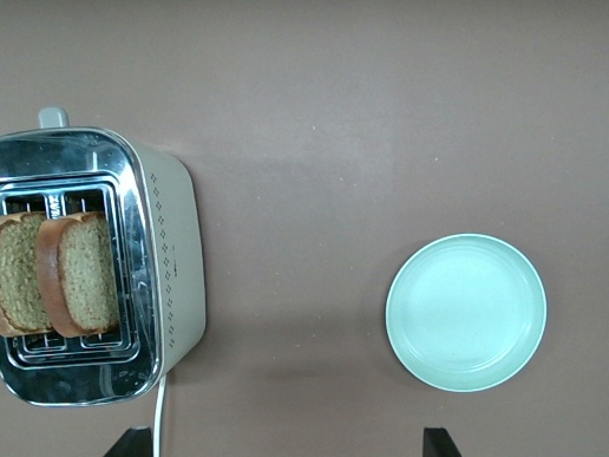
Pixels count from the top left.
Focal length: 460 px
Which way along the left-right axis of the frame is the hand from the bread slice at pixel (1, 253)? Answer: right
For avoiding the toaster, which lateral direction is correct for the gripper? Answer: right
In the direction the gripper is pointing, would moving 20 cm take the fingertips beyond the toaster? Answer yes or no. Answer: no
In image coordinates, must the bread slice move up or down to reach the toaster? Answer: up
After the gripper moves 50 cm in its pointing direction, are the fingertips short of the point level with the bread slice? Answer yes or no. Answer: no
